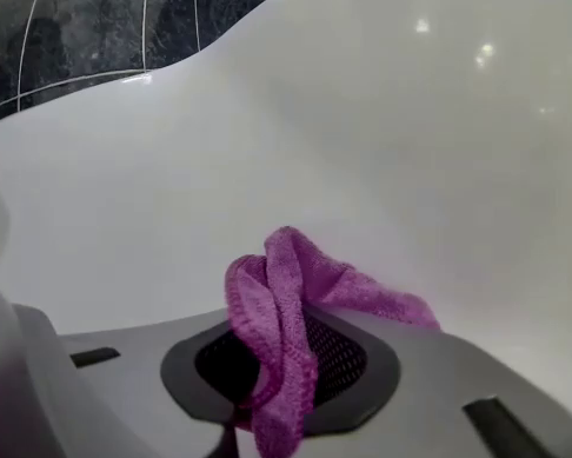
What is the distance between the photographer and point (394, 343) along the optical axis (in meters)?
0.059

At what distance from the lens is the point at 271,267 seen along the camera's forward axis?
106mm

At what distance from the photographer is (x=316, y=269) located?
0.111 meters

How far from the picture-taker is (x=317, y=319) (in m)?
0.084

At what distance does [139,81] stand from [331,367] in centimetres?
39.7

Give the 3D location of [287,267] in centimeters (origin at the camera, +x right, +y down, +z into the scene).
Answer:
(0.1, 2.4, 10.7)

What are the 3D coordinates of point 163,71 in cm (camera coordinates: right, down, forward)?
(-18.1, -22.4, 16.9)

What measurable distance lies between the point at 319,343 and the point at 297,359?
1.4cm

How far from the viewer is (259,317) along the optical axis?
82 mm

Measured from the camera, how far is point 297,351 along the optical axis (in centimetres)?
8.3

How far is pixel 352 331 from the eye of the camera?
7.0 centimetres

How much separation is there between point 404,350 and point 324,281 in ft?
0.200

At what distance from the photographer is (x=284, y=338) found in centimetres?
8.7

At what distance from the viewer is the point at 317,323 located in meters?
0.084

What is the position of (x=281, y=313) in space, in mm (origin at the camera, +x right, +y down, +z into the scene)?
(-2, 46, 93)
